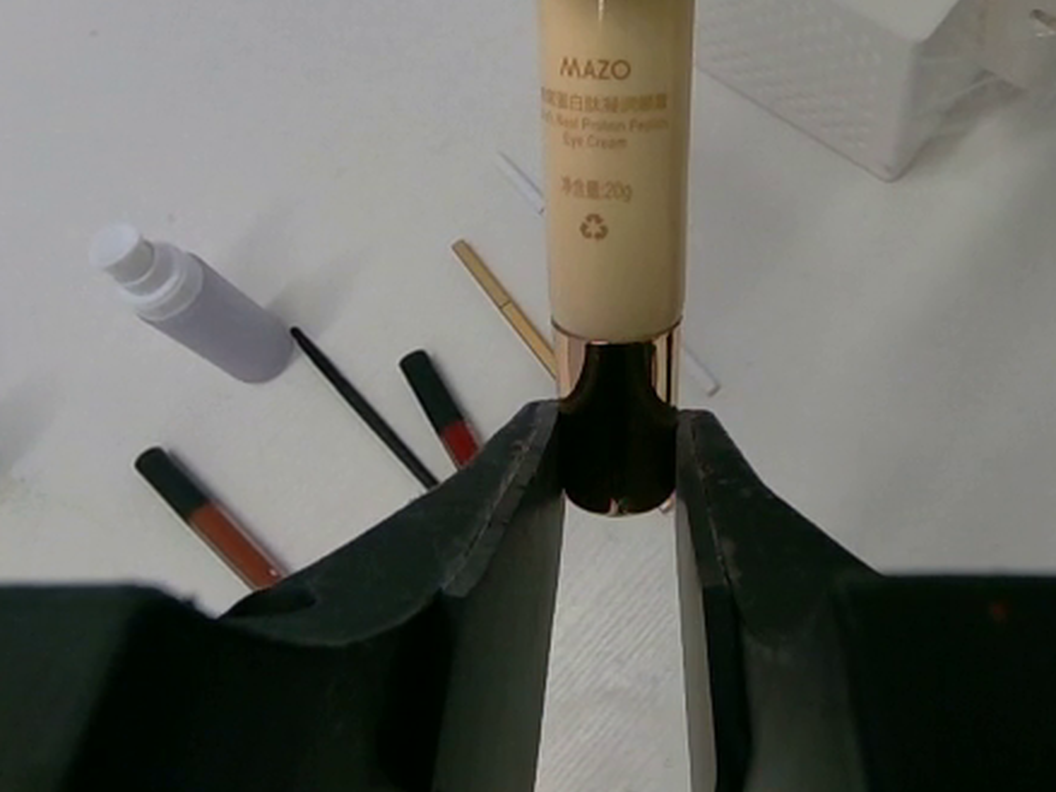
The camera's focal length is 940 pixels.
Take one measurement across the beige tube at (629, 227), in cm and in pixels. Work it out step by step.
Real span: about 1.7 cm
Opposite edges: (547, 227), (684, 227)
Span in the image = 684 - 547 = 137 px
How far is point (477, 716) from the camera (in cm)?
8.7
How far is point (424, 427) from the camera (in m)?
0.397
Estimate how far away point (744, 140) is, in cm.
42.8
